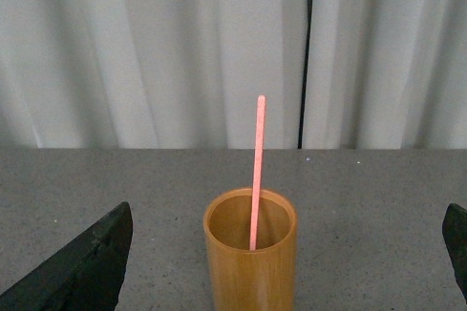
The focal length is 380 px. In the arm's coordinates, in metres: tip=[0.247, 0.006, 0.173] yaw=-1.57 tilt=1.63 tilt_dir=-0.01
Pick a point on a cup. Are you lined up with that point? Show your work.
Cup: pixel (253, 281)
Where the gripper would land if it went straight down: below the picture
Gap right in the picture ≈ -0.009 m
Gap up in the picture ≈ 0.138 m
Picture right, in the arm's axes = (cos(yaw), sin(yaw)) = (cos(-1.57), sin(-1.57)) = (0.001, -1.000)
Picture up, in the arm's axes = (-sin(yaw), cos(yaw)) = (1.000, 0.001)
Move = gap right · picture right + gap up · picture up = -0.009 · (0.001, -1.000) + 0.138 · (1.000, 0.001) = (0.138, 0.009) m
Goal = tip + move = (0.247, 0.006) + (0.138, 0.009) = (0.385, 0.015) m
Distance to move = √(0.138² + 0.009²) = 0.138 m
Lined up (within 0.02 m)? 0.138 ≥ 0.02, so no
